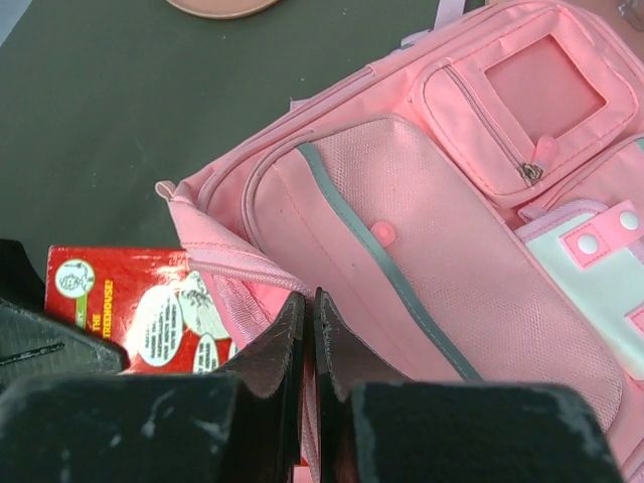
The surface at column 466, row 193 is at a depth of 27cm.
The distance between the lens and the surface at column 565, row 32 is 31cm.
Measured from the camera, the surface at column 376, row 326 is 24cm away.
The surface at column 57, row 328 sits 22cm from the camera.
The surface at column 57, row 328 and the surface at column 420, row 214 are 23cm apart.
